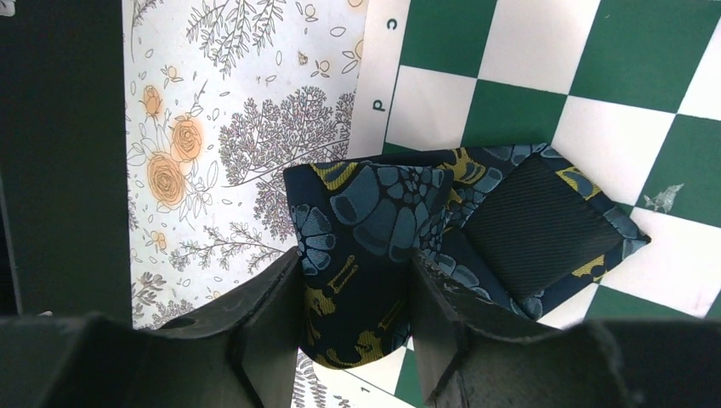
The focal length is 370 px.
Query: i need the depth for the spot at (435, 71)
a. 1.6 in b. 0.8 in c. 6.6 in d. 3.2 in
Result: c
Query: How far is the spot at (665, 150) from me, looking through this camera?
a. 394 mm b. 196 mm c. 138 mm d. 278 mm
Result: c
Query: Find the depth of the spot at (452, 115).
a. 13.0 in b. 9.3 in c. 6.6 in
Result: c
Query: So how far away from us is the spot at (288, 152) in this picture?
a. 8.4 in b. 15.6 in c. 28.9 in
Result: a
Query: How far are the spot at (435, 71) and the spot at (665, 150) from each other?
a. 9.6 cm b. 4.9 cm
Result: a
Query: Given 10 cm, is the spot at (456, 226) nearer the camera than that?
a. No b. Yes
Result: a
